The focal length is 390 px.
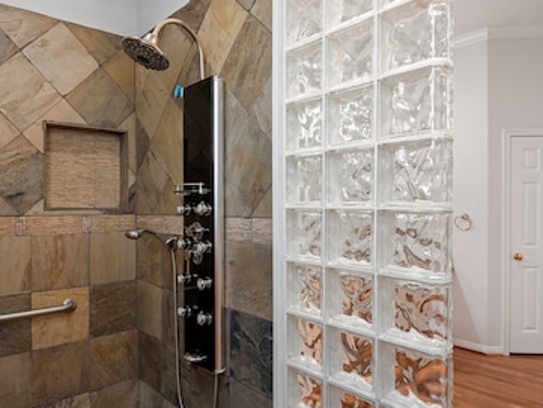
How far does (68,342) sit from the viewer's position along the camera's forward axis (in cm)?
198

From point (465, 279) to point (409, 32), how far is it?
11.3 feet

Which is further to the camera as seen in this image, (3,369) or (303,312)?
(3,369)

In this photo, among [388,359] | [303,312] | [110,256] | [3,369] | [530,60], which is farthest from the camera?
[530,60]

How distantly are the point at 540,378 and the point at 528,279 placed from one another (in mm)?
901

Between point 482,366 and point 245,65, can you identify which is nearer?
point 245,65

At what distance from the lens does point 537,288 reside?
12.3 ft

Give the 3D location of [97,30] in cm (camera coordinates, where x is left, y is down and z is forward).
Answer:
(98, -96, 212)

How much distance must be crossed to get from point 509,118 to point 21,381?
428 cm

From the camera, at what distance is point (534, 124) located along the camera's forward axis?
12.4ft

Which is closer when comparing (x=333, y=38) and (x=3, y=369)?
(x=333, y=38)

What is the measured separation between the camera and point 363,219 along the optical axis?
49.0 inches

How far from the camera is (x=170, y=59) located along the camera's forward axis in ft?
6.60

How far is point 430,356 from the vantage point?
1.05 metres

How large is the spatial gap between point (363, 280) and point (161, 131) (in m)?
1.36

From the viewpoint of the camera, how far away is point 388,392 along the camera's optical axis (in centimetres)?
115

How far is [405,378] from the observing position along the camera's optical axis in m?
1.12

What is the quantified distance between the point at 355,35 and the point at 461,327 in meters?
3.59

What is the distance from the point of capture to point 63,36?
78.5 inches

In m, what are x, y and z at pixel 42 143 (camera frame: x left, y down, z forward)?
(1.17, -0.31, 1.91)

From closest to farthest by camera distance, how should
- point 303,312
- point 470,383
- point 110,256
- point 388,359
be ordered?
point 388,359 < point 303,312 < point 110,256 < point 470,383

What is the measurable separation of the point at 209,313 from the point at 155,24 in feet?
5.26

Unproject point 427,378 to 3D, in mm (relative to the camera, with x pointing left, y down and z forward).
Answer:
(-414, 470, 1073)
